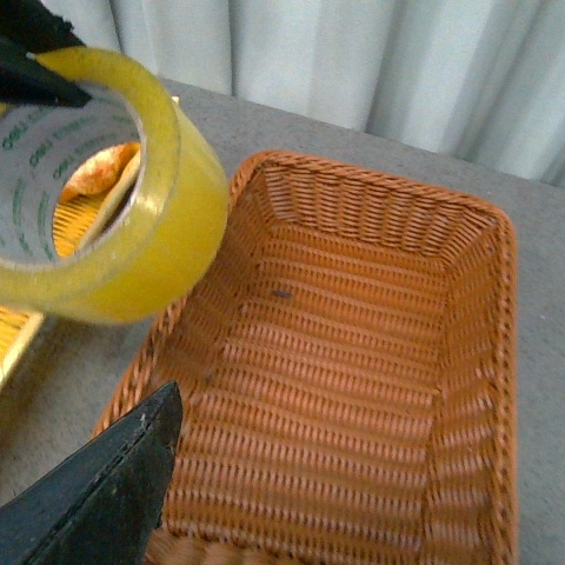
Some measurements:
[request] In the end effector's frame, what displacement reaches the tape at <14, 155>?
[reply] 147 millimeters left, 18 millimeters up, 131 millimeters forward
